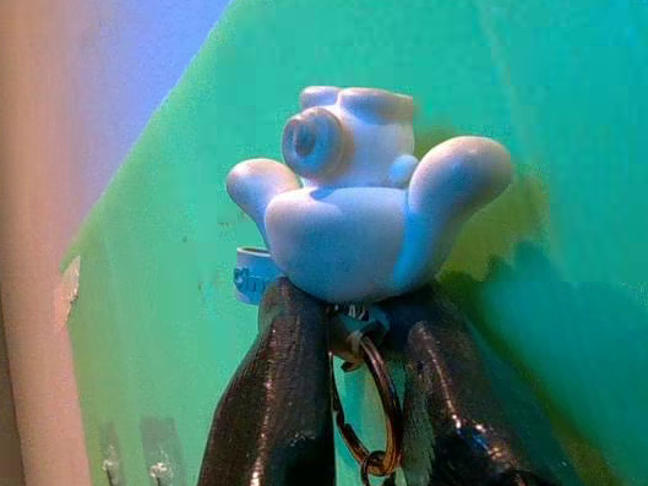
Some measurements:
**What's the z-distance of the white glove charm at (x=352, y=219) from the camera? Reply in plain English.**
The camera is 8.3 centimeters from the white glove charm at (x=352, y=219).

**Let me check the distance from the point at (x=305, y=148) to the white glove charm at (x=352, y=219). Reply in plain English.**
Estimated: 1.5 centimeters.

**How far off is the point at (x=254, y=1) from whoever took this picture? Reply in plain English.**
14.7 centimeters from the camera.

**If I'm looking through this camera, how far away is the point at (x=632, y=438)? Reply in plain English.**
I'd estimate 7.7 centimeters.

